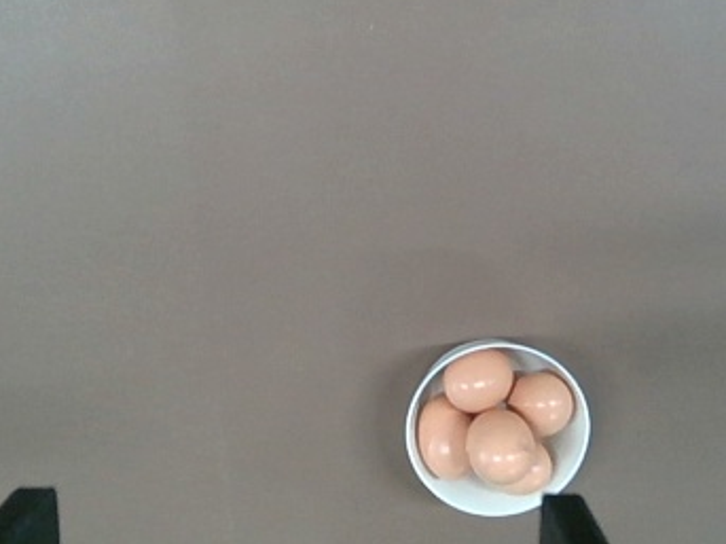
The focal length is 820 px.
Operator: Does forward motion of 20 cm put the gripper's fingertips on the near side of the point level with the brown egg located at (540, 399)?
Robot: Yes.
Operator: Would 20 cm of travel straight ahead put the fingertips further forward than the bowl located at (470, 494)?
Robot: No.
Operator: quick one: in the image, would the brown egg go down or up to get to the bowl located at (470, 494)?
Robot: Down.
Operator: Can you tell if your hand is to the left of the brown egg?
Robot: Yes.
Operator: In this frame, does nudging the gripper right put more distance between it and the bowl located at (470, 494)?
Robot: No.
